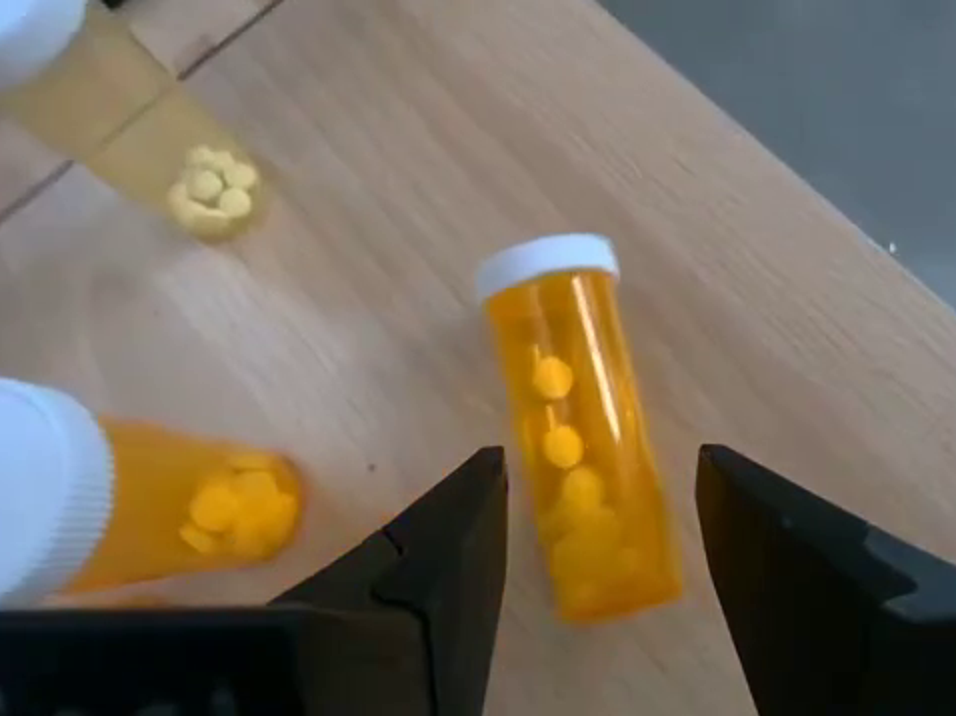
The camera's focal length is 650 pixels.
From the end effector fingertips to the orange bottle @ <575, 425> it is 0.010 m.
